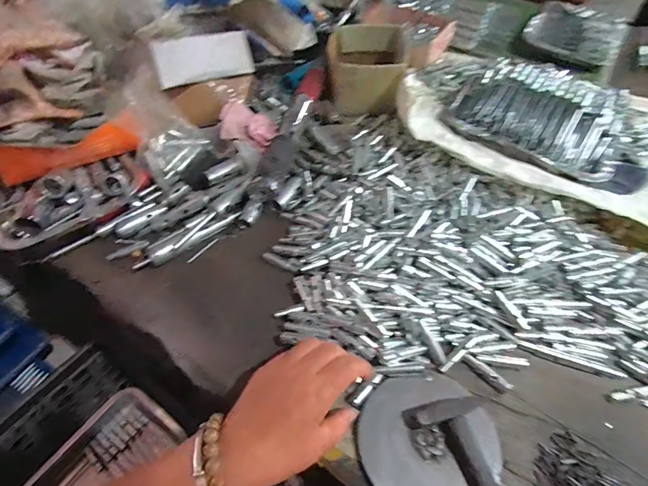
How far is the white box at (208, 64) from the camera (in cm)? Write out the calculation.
Edges: (154, 66), (250, 47)
Physical size ≈ 14.6 cm
Apparent size = sqrt((250 - 154)^2 + (66 - 47)^2) = 98 px
Focal length ≈ 370 px
Distance = focal length * physical size / apparent size = 370 * 14.6 / 98 = 55.1 cm
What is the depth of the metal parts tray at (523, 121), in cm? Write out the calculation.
Edges: (444, 108), (620, 168)
Physical size ≈ 29.3 cm
Apparent size = sqrt((620 - 444)^2 + (168 - 108)^2) = 186 px
Distance = focal length * physical size / apparent size = 370 * 29.3 / 186 = 58.3 cm
